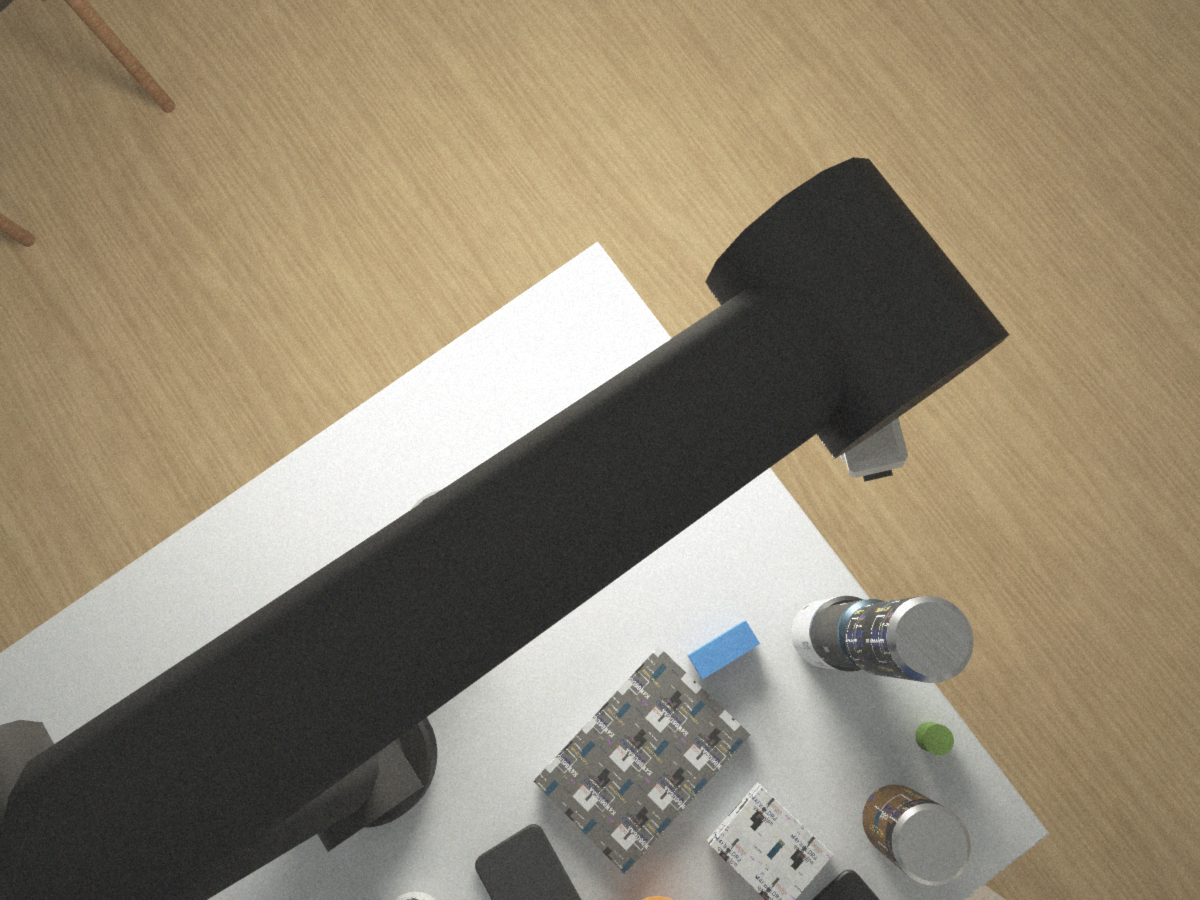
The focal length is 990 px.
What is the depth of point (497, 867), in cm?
95.6
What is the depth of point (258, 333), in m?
1.896
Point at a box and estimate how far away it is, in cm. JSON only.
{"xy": [769, 847], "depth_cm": 93.2}
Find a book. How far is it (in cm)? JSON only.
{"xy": [641, 759], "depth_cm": 96.0}
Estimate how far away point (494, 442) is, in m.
1.043
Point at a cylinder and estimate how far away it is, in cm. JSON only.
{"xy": [934, 738], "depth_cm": 94.4}
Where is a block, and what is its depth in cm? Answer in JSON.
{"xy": [723, 649], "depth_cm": 96.4}
